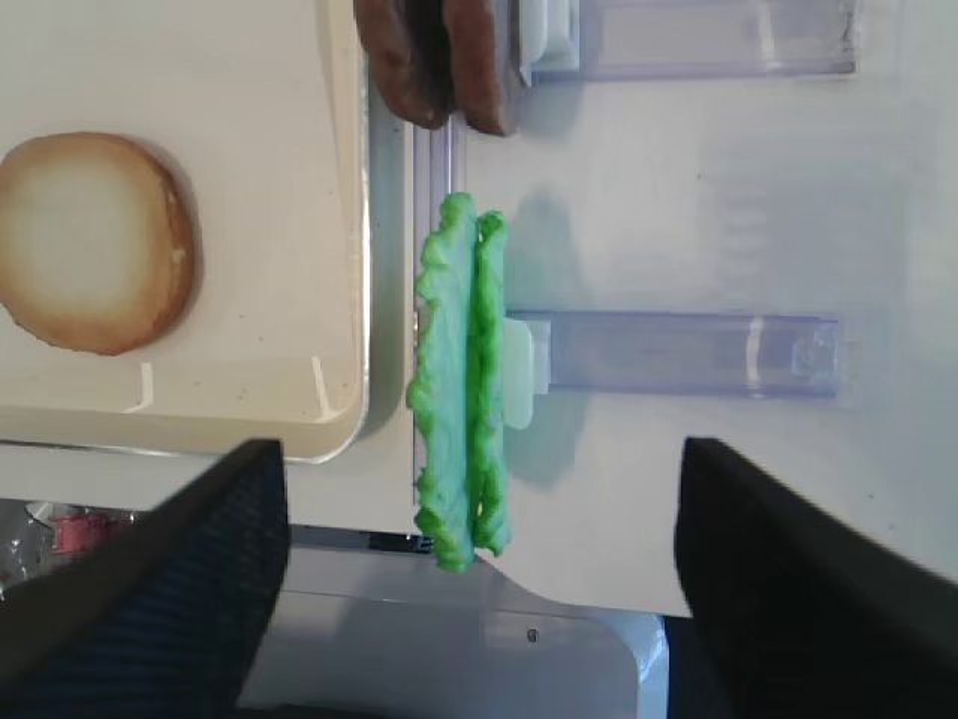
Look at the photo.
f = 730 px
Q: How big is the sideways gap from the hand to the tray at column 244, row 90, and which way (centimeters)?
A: Around 10.0 cm to the left.
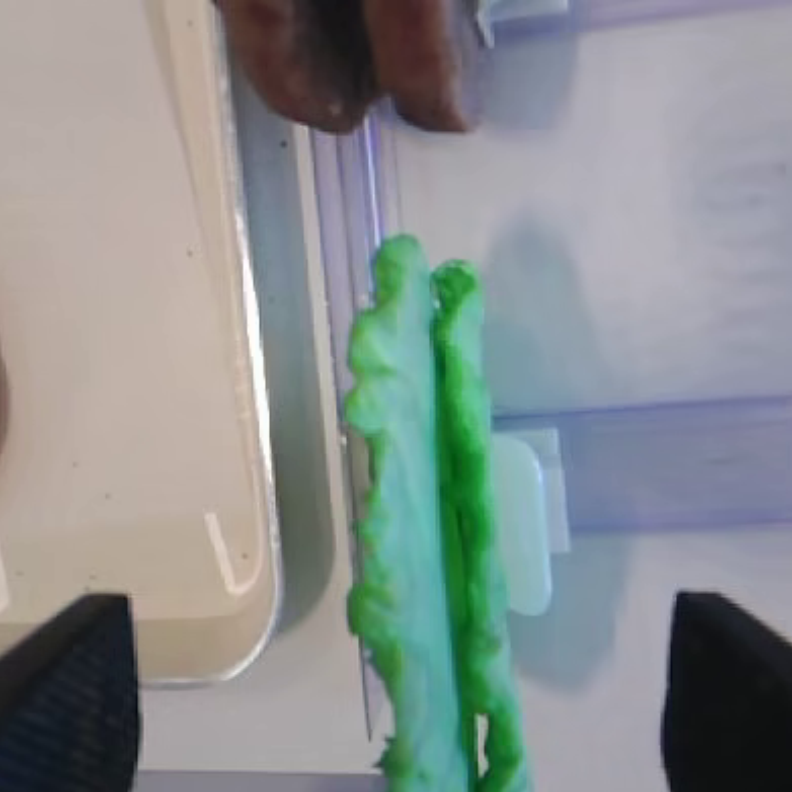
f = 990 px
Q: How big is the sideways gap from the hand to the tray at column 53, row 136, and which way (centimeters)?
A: Around 9.3 cm to the left.
